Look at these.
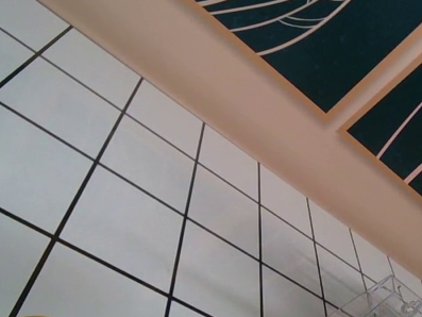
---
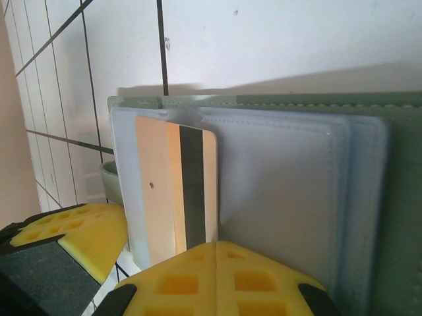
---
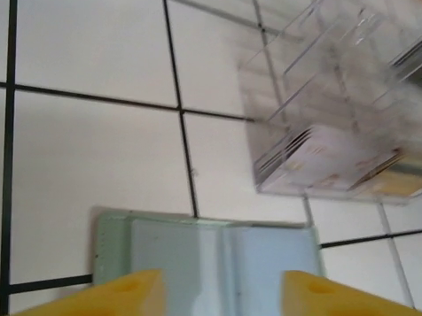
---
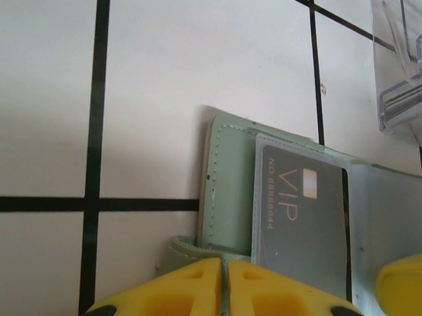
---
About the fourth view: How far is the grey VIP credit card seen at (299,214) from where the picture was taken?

11.4 centimeters

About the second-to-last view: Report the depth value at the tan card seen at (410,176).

29.8 centimeters

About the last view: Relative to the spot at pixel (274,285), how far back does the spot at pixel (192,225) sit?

2.8 centimeters

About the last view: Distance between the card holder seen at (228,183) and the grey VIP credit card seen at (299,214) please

3.2 centimeters

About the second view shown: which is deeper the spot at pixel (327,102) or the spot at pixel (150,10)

the spot at pixel (150,10)

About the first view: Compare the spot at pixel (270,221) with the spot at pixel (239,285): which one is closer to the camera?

the spot at pixel (239,285)

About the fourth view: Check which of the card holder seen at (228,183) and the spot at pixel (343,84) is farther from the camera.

the spot at pixel (343,84)

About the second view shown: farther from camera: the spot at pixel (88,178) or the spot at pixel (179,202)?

the spot at pixel (88,178)

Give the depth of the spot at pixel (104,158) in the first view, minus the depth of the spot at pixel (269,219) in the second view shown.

33.1 centimeters

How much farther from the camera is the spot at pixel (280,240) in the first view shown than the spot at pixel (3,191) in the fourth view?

43.0 centimeters

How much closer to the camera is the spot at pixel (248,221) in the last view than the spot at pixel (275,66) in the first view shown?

46.6 centimeters

